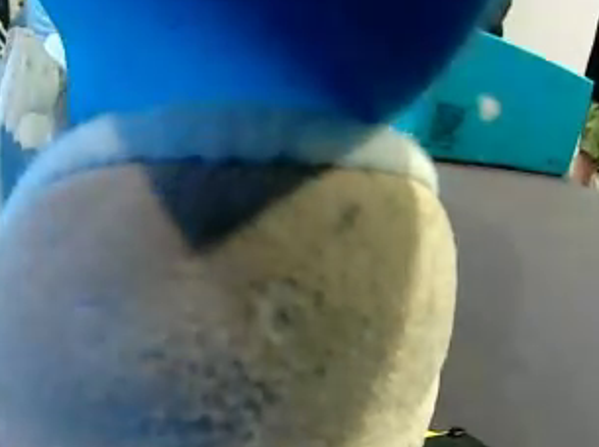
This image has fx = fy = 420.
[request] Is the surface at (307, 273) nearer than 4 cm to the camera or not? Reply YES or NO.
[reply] NO
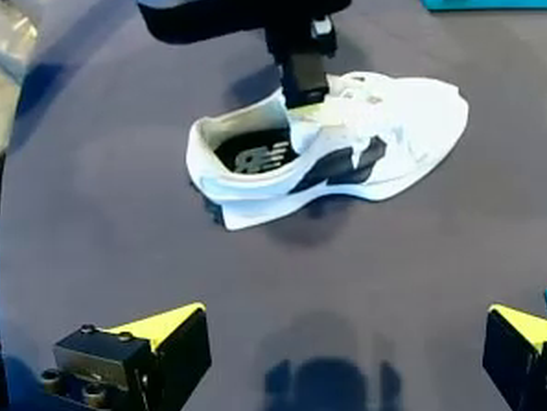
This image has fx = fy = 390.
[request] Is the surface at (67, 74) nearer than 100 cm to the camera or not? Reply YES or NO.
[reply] YES
